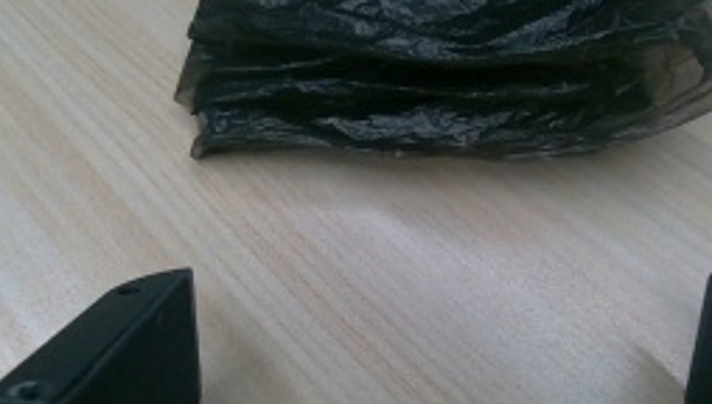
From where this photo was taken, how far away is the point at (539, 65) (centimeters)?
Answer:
12.6 centimeters
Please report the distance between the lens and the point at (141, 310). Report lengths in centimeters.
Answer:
7.5 centimeters
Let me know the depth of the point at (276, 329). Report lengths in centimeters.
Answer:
11.7 centimeters
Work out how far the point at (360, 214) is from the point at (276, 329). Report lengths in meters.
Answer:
0.030 meters
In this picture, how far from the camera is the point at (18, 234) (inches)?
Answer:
5.1 inches
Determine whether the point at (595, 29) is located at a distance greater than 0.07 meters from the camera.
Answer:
yes
